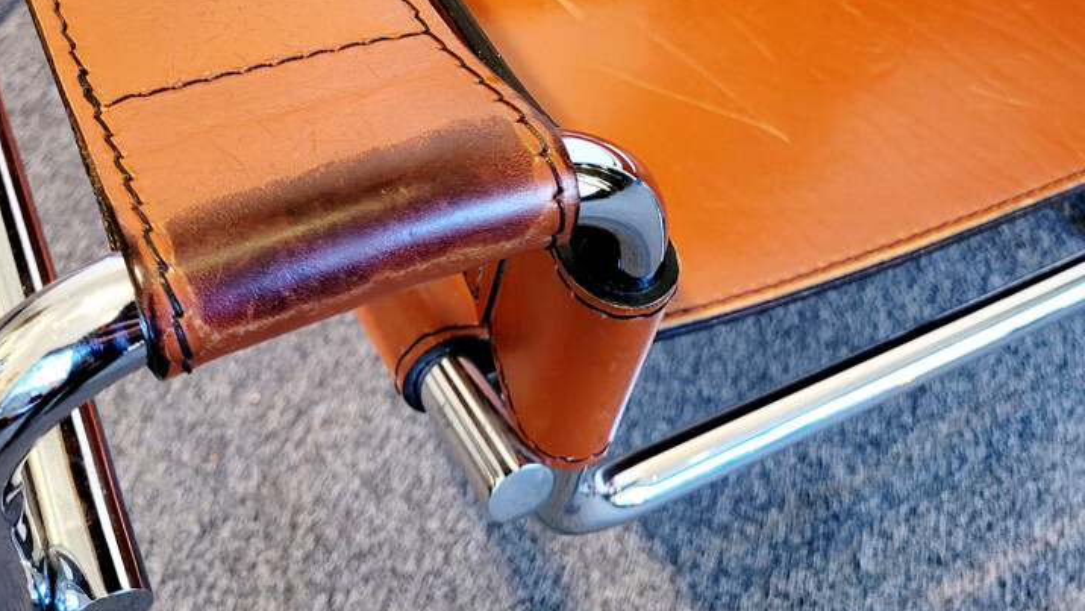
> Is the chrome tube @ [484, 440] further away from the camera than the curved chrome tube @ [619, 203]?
yes
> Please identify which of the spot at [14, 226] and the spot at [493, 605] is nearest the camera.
the spot at [14, 226]
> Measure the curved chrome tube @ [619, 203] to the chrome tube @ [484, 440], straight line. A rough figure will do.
13 cm
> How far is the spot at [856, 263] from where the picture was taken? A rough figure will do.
54 cm
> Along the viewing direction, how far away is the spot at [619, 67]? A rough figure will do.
60 cm
